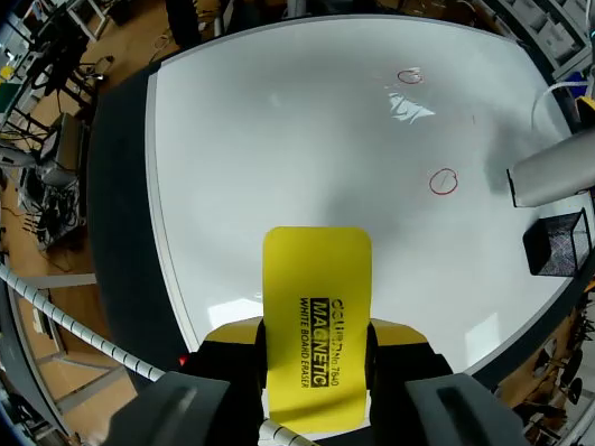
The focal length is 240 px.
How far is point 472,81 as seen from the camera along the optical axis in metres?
0.256

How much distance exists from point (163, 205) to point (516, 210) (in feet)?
1.553

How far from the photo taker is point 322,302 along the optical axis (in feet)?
0.300

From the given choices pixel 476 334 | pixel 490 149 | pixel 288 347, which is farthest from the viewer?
pixel 490 149

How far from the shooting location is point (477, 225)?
0.232 meters

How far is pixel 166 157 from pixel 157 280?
14.8cm

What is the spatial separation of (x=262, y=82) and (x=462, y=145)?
27.3 cm

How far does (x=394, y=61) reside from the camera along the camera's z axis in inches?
10.25

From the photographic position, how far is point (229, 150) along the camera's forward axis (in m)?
0.251

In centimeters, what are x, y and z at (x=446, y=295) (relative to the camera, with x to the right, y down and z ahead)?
(17.1, 8.5, 22.6)

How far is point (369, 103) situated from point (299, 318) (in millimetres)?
260

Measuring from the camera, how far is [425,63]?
0.852 ft

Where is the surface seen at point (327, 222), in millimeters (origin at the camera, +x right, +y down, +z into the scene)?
(31, -1, 240)

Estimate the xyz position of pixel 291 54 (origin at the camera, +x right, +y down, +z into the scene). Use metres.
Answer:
(-0.013, -0.231, 0.265)

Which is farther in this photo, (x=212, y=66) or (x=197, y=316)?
(x=212, y=66)

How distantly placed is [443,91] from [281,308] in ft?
1.148

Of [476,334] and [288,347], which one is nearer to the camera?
[288,347]

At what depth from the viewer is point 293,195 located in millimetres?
243

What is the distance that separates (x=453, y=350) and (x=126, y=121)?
21.96 inches

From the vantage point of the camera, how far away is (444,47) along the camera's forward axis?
0.867 ft

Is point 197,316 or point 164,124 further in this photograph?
point 164,124

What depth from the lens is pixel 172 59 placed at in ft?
0.898

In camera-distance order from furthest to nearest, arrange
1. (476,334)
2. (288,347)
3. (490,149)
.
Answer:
(490,149)
(476,334)
(288,347)
